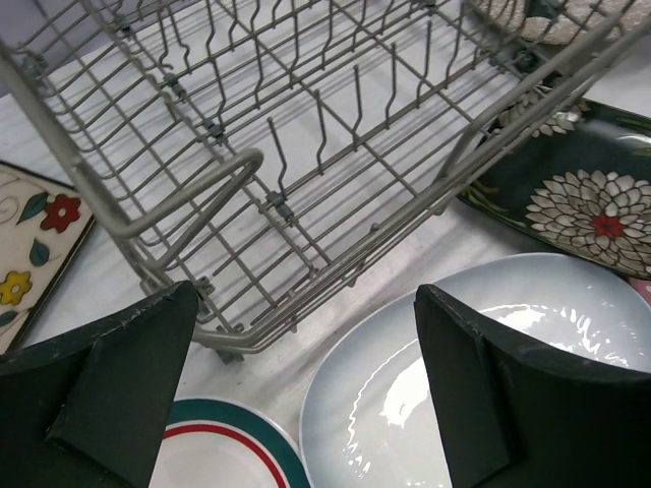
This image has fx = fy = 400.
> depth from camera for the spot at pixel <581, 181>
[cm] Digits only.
40.4
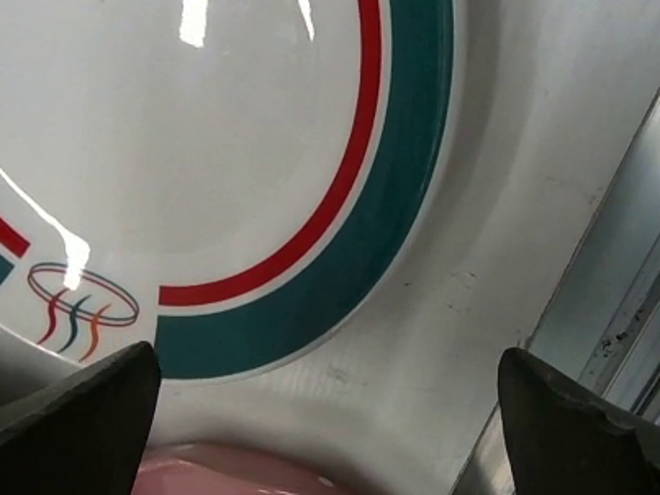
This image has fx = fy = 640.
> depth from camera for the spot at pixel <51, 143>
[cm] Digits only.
20.5
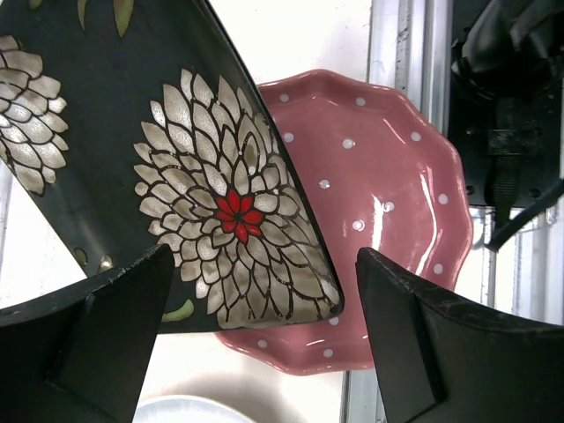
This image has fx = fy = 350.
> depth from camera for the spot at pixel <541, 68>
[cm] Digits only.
18.7
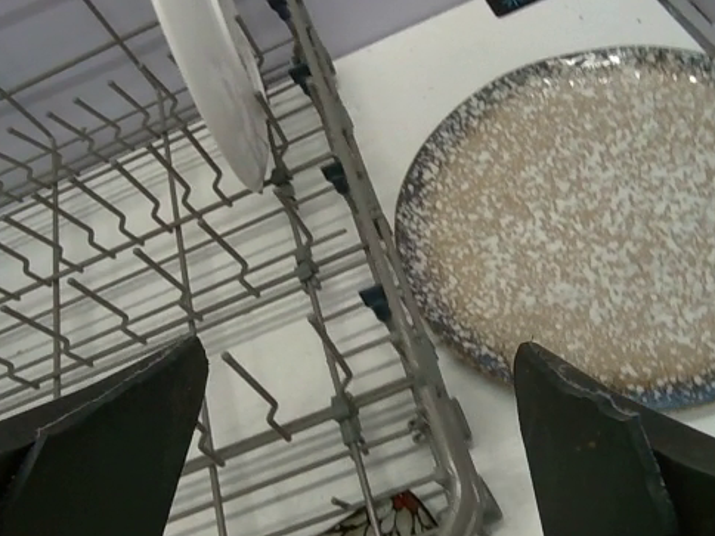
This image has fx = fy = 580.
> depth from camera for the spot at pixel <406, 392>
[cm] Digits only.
36.6
